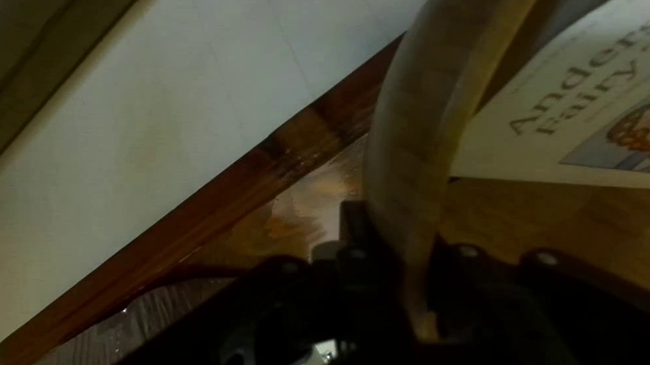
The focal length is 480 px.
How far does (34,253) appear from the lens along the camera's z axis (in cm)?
63.9

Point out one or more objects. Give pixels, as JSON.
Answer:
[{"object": "wooden bowl", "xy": [417, 108]}]

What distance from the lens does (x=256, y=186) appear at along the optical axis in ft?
1.162

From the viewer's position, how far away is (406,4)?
406mm

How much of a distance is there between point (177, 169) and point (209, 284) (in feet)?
0.498

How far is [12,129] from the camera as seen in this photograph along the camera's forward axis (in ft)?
2.275

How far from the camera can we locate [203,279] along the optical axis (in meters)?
0.421

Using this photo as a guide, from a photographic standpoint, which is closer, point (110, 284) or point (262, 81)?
point (110, 284)

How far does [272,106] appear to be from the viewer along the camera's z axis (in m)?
0.457

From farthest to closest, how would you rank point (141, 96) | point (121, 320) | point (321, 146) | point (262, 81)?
point (141, 96)
point (262, 81)
point (121, 320)
point (321, 146)

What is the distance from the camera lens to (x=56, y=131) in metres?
0.662

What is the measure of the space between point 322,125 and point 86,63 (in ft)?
1.529

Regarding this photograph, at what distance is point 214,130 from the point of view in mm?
491

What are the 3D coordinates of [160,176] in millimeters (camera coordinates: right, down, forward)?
(-182, -7, 524)

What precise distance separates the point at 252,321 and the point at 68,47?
2.084 ft

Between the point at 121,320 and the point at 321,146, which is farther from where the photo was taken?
the point at 121,320

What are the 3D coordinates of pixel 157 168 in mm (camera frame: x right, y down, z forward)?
(-188, -16, 529)

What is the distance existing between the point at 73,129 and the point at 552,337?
0.678 m
